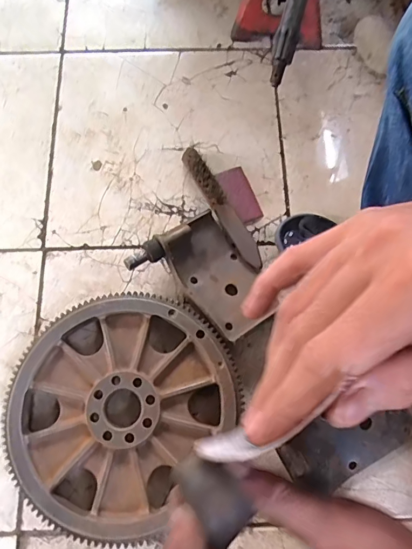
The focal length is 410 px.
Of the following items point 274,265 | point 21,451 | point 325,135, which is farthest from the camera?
point 325,135

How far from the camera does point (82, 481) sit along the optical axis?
0.574 meters

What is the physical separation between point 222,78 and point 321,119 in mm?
198

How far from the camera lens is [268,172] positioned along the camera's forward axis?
71.0 cm

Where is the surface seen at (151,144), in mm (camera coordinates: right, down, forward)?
(-97, -230, 724)

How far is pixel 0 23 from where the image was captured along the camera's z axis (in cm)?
78.1

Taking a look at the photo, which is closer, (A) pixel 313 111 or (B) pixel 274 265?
(B) pixel 274 265

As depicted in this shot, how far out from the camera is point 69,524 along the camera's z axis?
512 mm

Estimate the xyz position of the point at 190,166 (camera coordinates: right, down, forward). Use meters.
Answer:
(-0.026, -0.179, 0.678)

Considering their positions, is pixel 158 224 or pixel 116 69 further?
pixel 116 69

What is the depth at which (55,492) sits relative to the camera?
52.8 centimetres

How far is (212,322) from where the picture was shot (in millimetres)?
602

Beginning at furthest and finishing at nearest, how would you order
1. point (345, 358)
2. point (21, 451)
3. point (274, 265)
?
point (21, 451) > point (274, 265) > point (345, 358)

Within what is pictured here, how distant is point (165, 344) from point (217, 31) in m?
0.602

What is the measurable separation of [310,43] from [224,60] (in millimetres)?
171

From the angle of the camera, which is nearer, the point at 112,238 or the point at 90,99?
the point at 112,238

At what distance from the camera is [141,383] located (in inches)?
22.28

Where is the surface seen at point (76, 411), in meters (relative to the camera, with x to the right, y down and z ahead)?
(-0.176, 0.187, 0.559)

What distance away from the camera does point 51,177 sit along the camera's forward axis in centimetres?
69.4

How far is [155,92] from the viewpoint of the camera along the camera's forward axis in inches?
29.61

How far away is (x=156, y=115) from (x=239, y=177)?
0.629 ft

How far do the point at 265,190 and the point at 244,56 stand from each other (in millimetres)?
278

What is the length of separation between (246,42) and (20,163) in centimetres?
47.4
